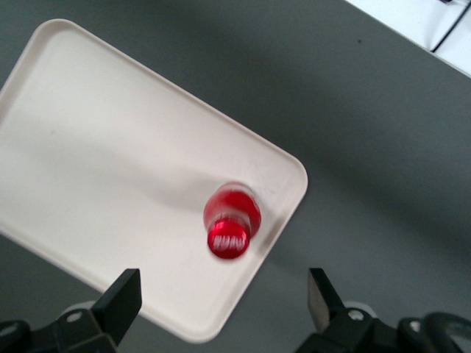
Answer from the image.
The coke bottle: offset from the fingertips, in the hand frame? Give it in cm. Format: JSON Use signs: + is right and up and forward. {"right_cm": 0, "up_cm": 1, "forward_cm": 6}
